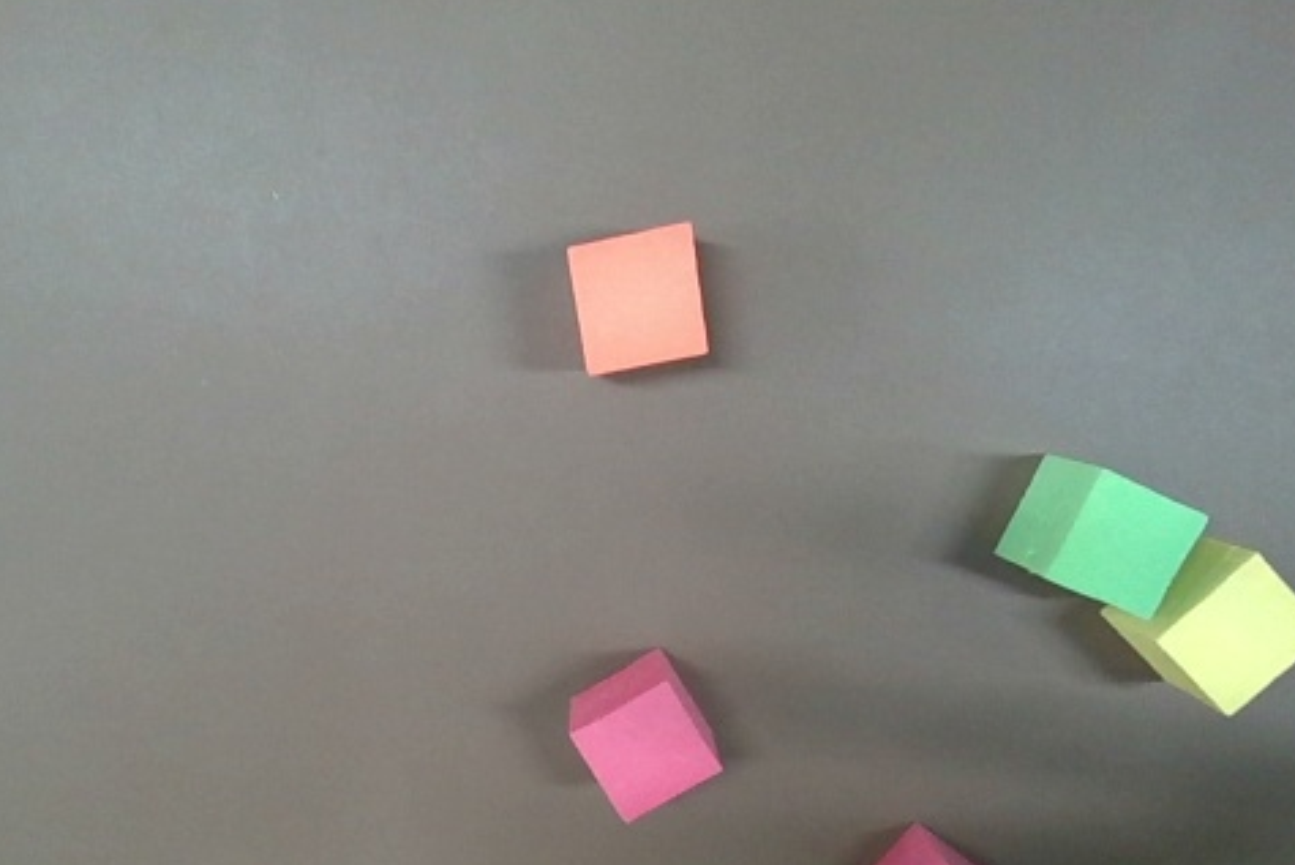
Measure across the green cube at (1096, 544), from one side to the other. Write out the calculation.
Real span ≈ 5.9 cm
Opposite edges: (1076, 590), (1127, 479)
Span in pixels = √((1127 - 1076)² + (590 - 479)²) = 122 px
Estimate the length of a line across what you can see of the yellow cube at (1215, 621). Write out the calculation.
Real span ≈ 6.7 cm
Opposite edges: (1175, 578), (1269, 680)
Span in pixels = √((1269 - 1175)² + (680 - 578)²) = 139 px
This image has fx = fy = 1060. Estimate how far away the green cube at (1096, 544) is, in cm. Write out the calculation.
Depth = focal length · real span / span in pixels = 1060 · 5.9 / 122 = 51.3 cm
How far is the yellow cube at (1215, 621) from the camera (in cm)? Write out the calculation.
Depth = focal length · real span / span in pixels = 1060 · 6.7 / 139 = 51.1 cm
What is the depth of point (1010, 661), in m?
0.60
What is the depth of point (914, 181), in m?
0.54
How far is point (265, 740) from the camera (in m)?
0.63
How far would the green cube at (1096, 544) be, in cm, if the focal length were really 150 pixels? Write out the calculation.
Depth = focal length · real span / span in pixels = 150 · 5.9 / 122 = 7.3 cm
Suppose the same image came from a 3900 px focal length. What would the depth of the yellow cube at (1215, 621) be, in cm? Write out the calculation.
Depth = focal length · real span / span in pixels = 3900 · 6.7 / 139 = 188.0 cm
